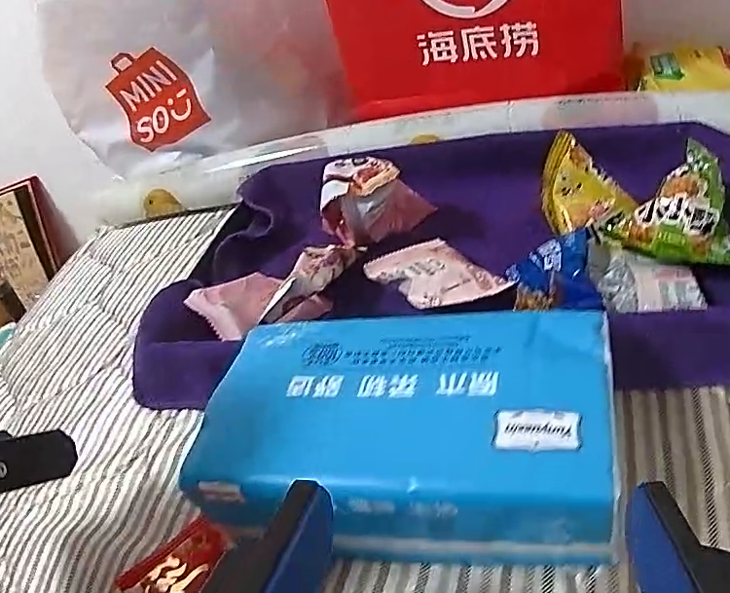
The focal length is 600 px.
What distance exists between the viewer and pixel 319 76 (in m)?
0.522

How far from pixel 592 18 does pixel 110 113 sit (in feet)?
1.414

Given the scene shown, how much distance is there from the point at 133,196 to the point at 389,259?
30.4 cm

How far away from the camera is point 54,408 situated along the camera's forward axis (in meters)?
0.369

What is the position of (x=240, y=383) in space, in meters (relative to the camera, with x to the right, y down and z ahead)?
(-0.050, 0.034, 0.235)

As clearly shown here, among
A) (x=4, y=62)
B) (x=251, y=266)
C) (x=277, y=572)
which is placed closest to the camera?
(x=277, y=572)

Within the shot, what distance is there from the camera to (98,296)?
1.564 feet

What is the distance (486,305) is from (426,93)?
24.1cm

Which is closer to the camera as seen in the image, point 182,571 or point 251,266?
point 182,571

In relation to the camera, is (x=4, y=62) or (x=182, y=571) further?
(x=4, y=62)

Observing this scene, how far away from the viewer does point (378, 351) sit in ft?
0.740

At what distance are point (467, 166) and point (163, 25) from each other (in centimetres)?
27.6

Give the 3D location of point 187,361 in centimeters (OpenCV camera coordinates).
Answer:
(-9.4, 3.2, 30.5)

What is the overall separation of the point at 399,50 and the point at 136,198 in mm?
269

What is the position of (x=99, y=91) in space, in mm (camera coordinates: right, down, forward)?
(-257, -193, 505)

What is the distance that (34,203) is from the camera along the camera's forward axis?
0.819 m

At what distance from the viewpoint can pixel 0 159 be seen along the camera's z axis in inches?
31.97

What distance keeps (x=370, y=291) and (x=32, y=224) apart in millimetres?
708

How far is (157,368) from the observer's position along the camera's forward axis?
318 millimetres

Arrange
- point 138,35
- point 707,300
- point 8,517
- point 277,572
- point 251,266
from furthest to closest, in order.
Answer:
point 138,35, point 251,266, point 8,517, point 707,300, point 277,572

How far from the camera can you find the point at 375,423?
0.199 meters

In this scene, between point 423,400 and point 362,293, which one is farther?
point 362,293

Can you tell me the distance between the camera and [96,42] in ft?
1.499
